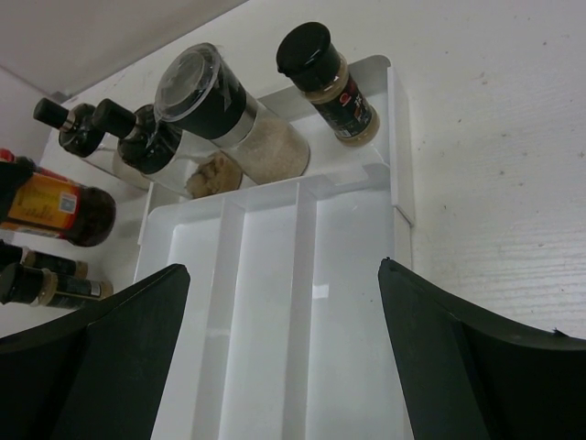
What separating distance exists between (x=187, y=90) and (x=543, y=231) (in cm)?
24.9

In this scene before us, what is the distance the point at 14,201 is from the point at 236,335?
0.226 metres

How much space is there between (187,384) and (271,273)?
0.423ft

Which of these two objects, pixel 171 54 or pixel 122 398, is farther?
pixel 171 54

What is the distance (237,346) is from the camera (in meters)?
0.309

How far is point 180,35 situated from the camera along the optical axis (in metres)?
0.604

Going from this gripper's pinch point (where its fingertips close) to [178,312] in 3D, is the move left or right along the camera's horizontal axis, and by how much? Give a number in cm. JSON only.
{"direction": "left", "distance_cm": 3.9}

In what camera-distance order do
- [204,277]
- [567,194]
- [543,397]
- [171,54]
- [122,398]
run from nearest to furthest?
[543,397]
[122,398]
[567,194]
[204,277]
[171,54]

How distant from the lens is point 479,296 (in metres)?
0.231

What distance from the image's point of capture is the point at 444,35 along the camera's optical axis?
0.311 metres

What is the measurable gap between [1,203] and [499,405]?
0.370 meters

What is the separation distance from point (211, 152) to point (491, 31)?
0.264m

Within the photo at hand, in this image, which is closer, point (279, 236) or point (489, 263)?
point (489, 263)

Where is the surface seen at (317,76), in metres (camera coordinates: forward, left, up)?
(0.242, -0.015, 0.099)

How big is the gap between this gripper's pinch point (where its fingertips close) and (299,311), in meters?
0.129

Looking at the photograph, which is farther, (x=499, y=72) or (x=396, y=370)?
(x=499, y=72)

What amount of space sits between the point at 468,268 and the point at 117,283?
385 mm

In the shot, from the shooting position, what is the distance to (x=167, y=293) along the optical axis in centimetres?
12.4

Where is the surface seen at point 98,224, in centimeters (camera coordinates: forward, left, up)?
(37.1, 20.3, -0.1)

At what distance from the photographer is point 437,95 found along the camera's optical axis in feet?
0.967

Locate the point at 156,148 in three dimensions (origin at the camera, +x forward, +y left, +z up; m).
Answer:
(0.298, 0.115, 0.063)

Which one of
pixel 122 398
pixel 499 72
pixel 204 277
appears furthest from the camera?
pixel 204 277

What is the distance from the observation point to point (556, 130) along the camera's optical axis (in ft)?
0.787

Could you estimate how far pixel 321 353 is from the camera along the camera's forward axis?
0.268 meters

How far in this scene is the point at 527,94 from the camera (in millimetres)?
257

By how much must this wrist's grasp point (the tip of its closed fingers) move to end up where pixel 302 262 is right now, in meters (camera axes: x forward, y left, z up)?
(0.131, -0.011, -0.011)

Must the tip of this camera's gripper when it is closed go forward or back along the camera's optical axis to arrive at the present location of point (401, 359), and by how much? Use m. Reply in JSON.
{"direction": "back", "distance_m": 0.031}
